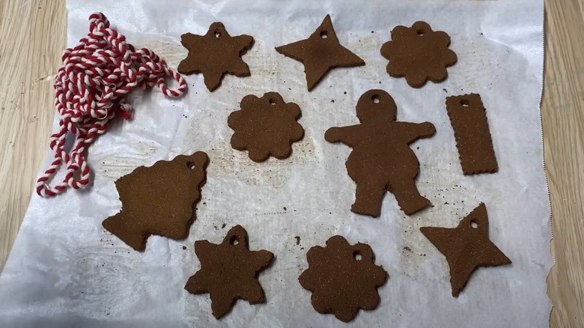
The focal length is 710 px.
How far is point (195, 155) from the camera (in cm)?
50.5
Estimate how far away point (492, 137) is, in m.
0.51
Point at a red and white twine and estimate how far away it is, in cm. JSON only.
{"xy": [97, 96], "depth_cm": 51.8}
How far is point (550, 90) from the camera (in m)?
0.53
